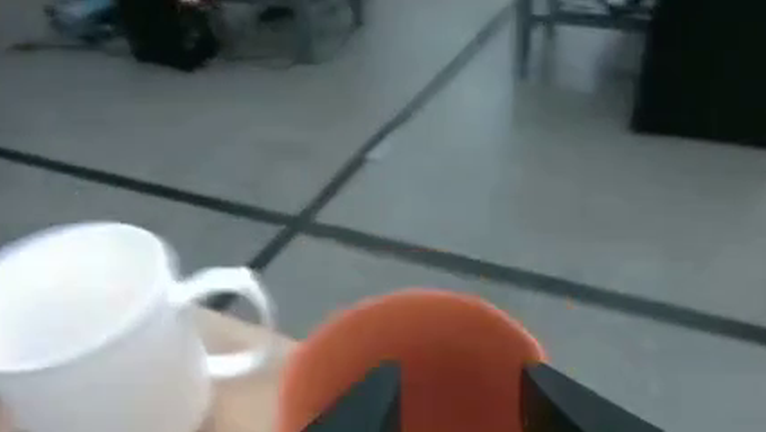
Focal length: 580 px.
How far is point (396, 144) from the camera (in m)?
2.341
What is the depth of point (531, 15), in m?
2.694
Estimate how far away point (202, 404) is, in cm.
27.4
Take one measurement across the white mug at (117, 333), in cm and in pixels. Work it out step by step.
Actual size ≈ 11.2 cm
Endpoints: (19, 239), (203, 416)
Size in pixels = √((203 - 19)² + (416 - 239)²) = 255 px
